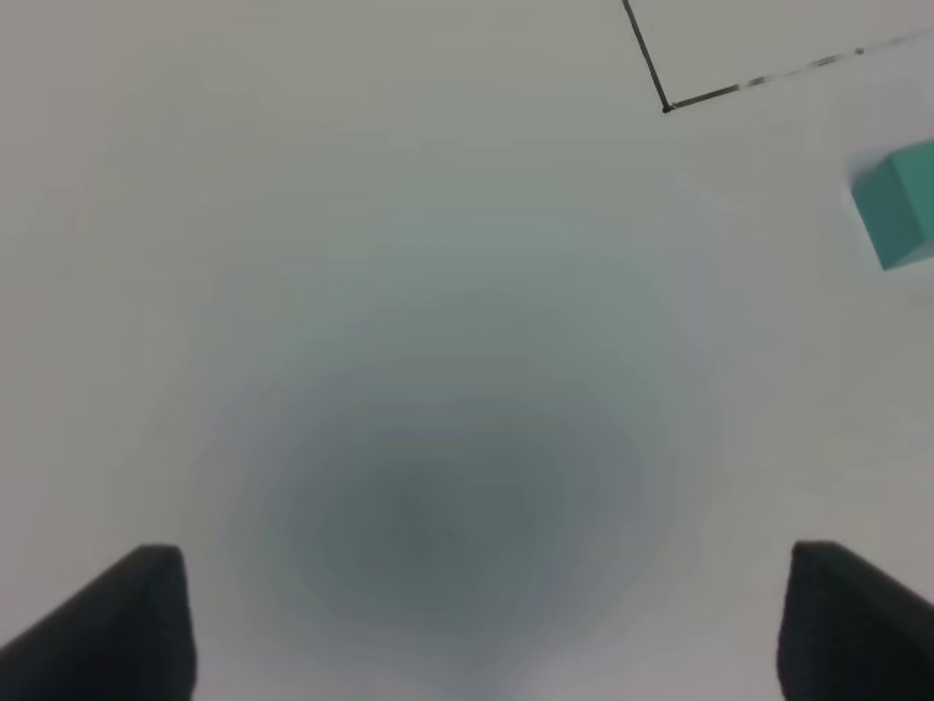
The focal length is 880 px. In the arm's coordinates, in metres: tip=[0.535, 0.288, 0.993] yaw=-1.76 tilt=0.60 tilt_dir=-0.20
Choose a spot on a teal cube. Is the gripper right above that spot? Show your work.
Teal cube: at (893, 196)
Going straight down, the gripper lands at: (481, 548)
Gap right in the picture ~ 0.174 m
Gap up in the picture ~ 0.142 m
Picture right, in the arm's axes = (cos(yaw), sin(yaw)) = (cos(-1.76), sin(-1.76)) = (-0.188, -0.982)
Picture up, in the arm's axes = (-sin(yaw), cos(yaw)) = (0.982, -0.188)
Move = gap right * picture right + gap up * picture up = 0.174 * (-0.188, -0.982) + 0.142 * (0.982, -0.188) = (0.107, -0.198) m
Target = tip + move = (0.535, 0.288) + (0.107, -0.198) = (0.642, 0.090) m
Length of the move = sqrt(0.107**2 + (-0.198)**2) = 0.225 m
Lined up (within 0.02 m)? 0.225 >= 0.02, so no
